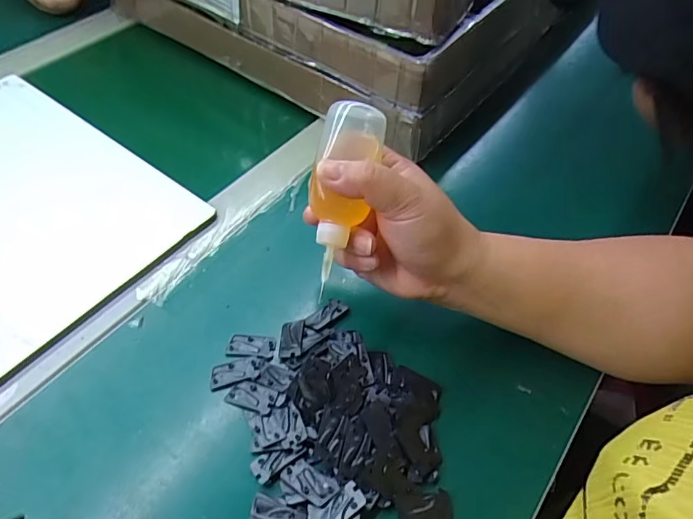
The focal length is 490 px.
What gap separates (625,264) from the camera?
1.065 feet

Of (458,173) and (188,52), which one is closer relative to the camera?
(458,173)

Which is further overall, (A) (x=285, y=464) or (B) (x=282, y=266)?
(B) (x=282, y=266)

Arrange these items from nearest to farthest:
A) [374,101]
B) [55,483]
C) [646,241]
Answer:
[55,483] → [646,241] → [374,101]

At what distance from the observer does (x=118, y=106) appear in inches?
28.43

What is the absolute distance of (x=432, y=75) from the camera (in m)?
0.425

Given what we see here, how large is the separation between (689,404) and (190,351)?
0.304 meters

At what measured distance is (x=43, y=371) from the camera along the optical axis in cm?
34.1

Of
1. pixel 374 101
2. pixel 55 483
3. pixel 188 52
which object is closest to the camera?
pixel 55 483

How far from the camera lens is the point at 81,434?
12.52 inches

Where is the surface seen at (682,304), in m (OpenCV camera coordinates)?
(0.218, 0.029, 0.320)

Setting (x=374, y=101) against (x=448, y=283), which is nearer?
(x=448, y=283)

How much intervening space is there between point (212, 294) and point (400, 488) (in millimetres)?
197

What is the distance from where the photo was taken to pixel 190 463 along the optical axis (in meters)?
0.312

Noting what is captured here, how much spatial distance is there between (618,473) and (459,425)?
0.117 meters

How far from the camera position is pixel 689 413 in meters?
0.241

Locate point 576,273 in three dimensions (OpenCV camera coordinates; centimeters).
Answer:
(14.9, 0.9, 31.9)

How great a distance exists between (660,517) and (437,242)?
167mm

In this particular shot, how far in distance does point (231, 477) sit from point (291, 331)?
105 millimetres

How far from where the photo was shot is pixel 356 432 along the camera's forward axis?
31.6cm

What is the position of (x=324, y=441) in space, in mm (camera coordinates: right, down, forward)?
(-14, 115, 311)

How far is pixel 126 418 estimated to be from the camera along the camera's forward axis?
0.326 meters
